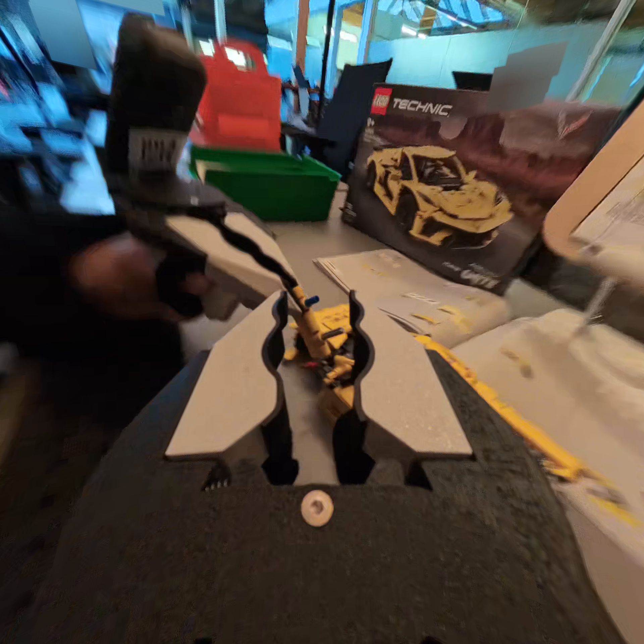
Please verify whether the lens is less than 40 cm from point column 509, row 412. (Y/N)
Y.
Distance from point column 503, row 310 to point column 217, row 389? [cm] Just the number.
43.0
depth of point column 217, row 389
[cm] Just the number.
7.8
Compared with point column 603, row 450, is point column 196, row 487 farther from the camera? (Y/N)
N.
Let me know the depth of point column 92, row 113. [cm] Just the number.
240.1
